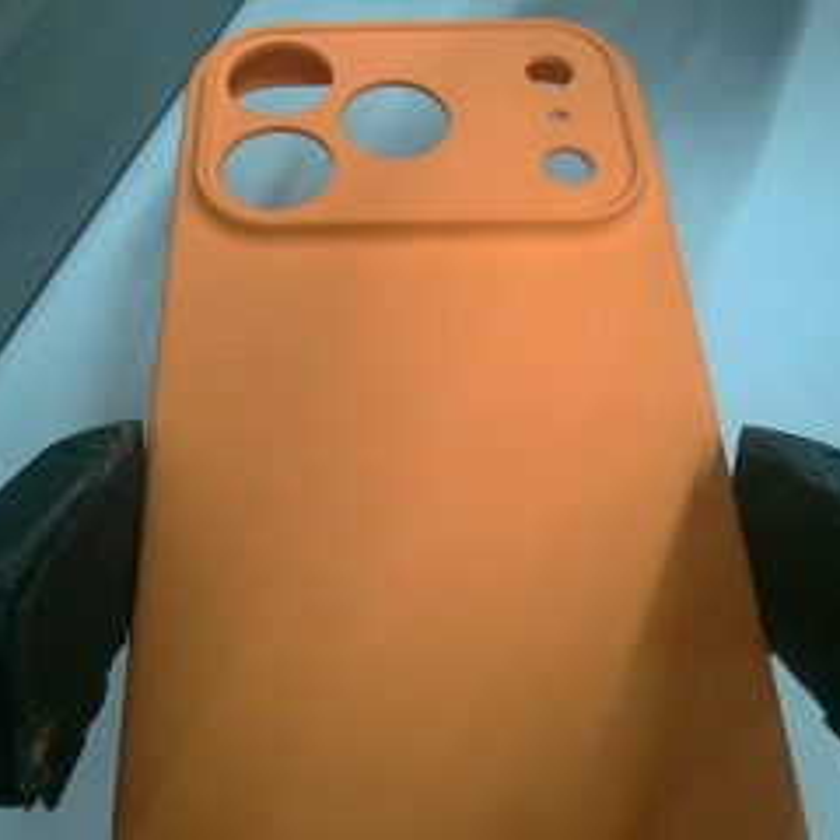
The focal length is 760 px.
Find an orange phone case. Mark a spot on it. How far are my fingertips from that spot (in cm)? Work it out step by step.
Where the fingertips would meet: at (435, 470), depth ≈ 11.4 cm
Orange phone case: at (449, 656), depth ≈ 7.7 cm
Forward = object depth - fingertip depth = 7.7 - 11.4 = -3.7 cm
Right of the fingertips ≈ -0.2 cm
Down from the fingertips ≈ 1.7 cm
Total distance = √(forward² + right² + down²) = √((-3.7)² + (-0.2)² + 1.7²) = 4.1 cm
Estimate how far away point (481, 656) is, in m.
0.077
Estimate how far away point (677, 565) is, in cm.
8.2
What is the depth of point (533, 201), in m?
0.098
